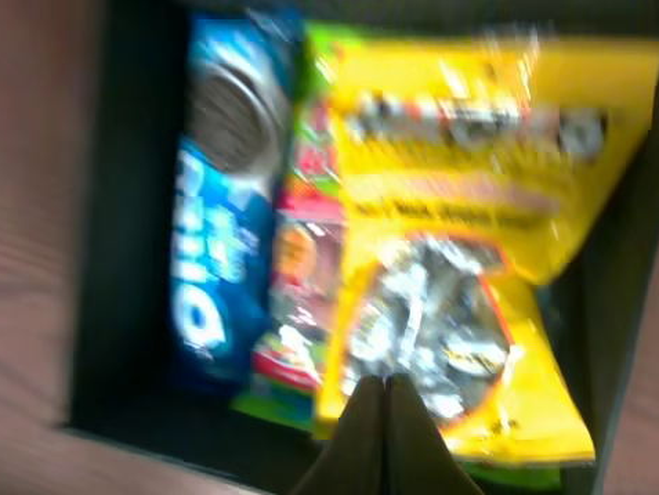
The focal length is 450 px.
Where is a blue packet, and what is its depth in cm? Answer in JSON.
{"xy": [246, 46], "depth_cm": 18.0}
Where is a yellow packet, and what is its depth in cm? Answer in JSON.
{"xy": [491, 130], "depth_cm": 15.5}
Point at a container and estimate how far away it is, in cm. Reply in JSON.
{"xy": [178, 426], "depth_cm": 18.3}
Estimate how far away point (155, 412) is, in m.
0.189
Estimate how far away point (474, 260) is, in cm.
15.8
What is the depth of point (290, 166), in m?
0.198
